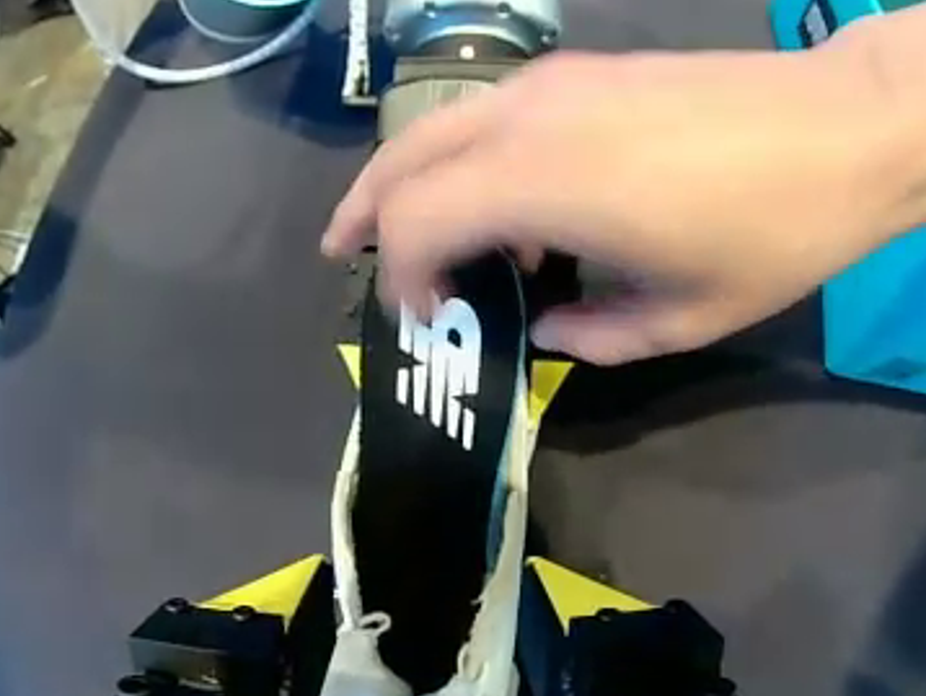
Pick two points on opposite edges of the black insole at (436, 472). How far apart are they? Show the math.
Actual size ≈ 5.3 cm
Edge pixels: (360, 469), (497, 476)
Size in pixels = √((497 − 360)² + (476 − 469)²) = 137 px
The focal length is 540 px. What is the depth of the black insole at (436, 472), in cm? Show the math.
Distance = focal length × actual size / size in pixels = 540 × 5.3 / 137 = 20.9 cm
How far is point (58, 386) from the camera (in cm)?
35.0
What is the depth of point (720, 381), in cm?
29.6
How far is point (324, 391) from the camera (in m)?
0.323
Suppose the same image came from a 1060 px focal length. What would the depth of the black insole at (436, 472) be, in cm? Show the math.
Distance = focal length × actual size / size in pixels = 1060 × 5.3 / 137 = 41.0 cm
